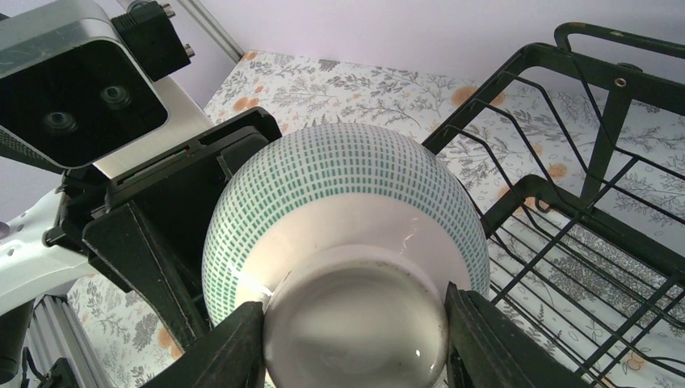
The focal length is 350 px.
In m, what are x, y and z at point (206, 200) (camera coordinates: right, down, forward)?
(-0.060, 0.002, 0.151)

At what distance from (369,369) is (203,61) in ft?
3.066

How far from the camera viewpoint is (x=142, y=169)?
5.99 inches

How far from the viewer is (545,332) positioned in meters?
0.312

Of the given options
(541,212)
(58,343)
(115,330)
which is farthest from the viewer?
(58,343)

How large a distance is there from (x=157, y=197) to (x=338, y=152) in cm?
8.2

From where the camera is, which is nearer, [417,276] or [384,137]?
[417,276]

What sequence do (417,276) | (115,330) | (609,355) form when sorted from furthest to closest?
1. (115,330)
2. (609,355)
3. (417,276)

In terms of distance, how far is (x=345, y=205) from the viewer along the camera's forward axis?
10.1 centimetres

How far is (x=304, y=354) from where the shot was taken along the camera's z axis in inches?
3.48

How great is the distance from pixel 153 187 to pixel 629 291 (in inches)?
15.90

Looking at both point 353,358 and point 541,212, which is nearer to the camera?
point 353,358

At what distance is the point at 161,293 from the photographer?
0.384 feet

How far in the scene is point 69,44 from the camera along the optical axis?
98mm

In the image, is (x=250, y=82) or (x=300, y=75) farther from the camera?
(x=250, y=82)

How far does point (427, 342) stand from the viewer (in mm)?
88

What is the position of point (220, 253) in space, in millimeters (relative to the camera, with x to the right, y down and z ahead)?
(-40, 18, 111)

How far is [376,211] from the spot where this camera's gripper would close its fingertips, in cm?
3.1

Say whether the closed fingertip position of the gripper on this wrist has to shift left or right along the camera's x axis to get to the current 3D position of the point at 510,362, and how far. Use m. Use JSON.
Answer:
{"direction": "right", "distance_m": 0.027}

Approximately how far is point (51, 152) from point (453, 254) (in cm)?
13.8

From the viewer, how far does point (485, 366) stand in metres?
0.065

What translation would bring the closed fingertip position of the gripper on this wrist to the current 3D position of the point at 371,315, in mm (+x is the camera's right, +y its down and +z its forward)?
(5, -4, -6)

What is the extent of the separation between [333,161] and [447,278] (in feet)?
0.164

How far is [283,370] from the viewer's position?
0.086 metres

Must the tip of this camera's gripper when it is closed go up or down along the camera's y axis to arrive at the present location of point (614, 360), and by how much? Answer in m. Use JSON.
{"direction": "down", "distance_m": 0.107}

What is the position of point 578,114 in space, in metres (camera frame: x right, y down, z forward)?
(0.289, -0.102, 0.423)

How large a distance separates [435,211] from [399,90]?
50.4 cm
